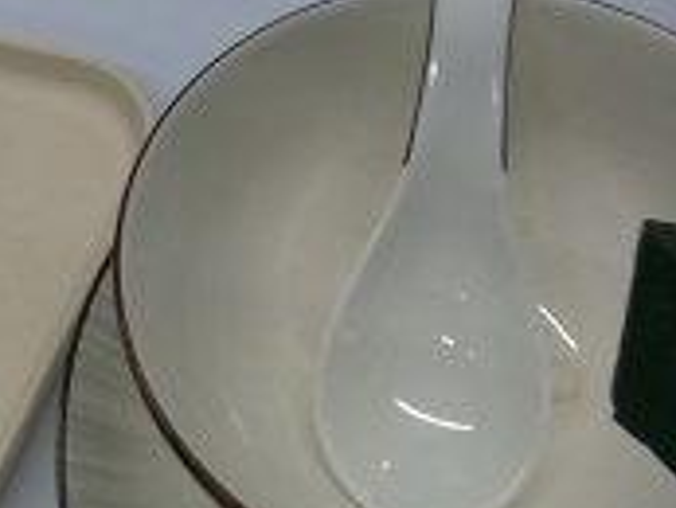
Point (228, 91) is how far from the camera?
A. 23.6 in B. 6.3 in C. 12.2 in
Answer: B
Tell me how far into the scene point (666, 166) sits, measured from the camera.
A. 3.3 in B. 6.6 in C. 1.6 in D. 13.2 in
Answer: B
Please tell me whether point (607, 52) or point (142, 369) is farther from the camera.
A. point (142, 369) B. point (607, 52)
Answer: B
Estimate the distance from the camera to point (185, 353).
A. 3.7 in B. 6.0 in
Answer: B
What's the distance to point (455, 48) from the camera position?
A. 3.4 in B. 6.5 in C. 1.8 in D. 1.0 in
Answer: B
What distance separates point (181, 404) from the camera?
A. 5.5 in B. 10.0 in
Answer: A
Distance, point (228, 91) to point (185, 353)?
A. 3.7 in B. 2.0 in
Answer: B
